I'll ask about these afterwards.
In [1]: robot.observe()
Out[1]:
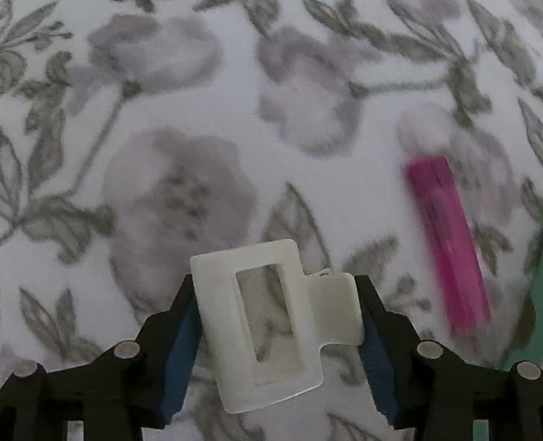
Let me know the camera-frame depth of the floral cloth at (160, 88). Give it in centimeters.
14.0 centimeters

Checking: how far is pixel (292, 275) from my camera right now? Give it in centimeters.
10.7 centimeters

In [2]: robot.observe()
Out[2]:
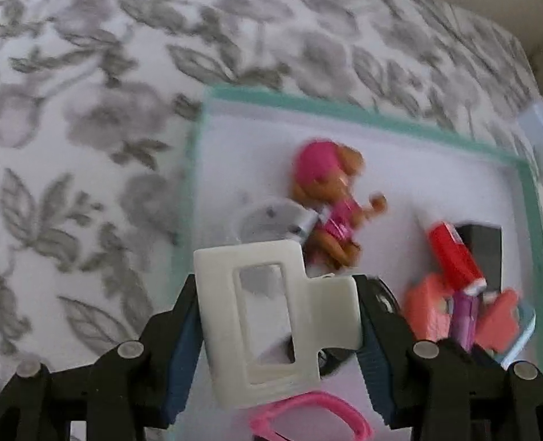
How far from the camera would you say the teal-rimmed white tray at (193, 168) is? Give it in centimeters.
19.1 centimeters

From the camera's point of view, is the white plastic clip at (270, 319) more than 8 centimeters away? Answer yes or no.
Yes

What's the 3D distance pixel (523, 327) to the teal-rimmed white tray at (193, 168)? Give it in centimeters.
24.8 centimeters

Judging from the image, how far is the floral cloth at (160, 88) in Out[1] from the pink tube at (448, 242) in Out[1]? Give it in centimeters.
14.1 centimeters

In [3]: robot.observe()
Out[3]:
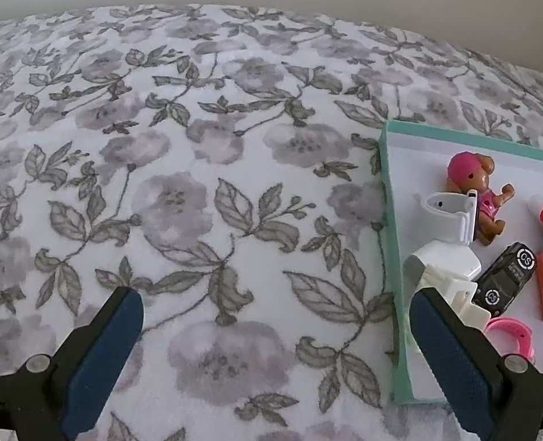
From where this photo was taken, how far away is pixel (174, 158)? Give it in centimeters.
29.9 centimeters

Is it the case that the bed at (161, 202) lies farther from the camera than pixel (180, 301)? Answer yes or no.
Yes

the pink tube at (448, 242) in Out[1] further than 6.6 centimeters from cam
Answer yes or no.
Yes

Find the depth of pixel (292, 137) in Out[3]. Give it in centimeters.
31.6 centimeters

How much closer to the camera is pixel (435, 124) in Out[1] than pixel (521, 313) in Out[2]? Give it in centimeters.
4.8 centimeters

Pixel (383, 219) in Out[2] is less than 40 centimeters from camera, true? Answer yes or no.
Yes

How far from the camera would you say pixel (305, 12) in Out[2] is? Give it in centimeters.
28.6 centimeters

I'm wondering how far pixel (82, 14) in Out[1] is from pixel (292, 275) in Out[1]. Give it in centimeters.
16.6 centimeters

